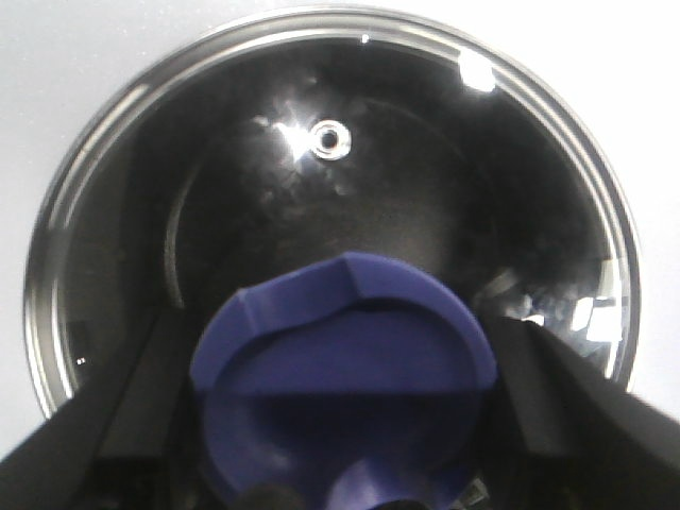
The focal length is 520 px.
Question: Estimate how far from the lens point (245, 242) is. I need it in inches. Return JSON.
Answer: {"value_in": 9.4}

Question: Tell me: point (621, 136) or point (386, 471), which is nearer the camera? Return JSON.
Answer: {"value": "point (386, 471)"}

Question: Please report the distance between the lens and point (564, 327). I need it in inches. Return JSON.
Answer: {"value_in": 6.5}

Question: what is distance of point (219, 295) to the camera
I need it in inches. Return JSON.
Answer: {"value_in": 9.6}

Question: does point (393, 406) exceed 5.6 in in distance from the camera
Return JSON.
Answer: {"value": false}

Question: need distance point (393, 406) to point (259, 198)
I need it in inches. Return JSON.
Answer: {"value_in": 6.1}

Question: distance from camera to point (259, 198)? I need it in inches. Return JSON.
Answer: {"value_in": 9.2}

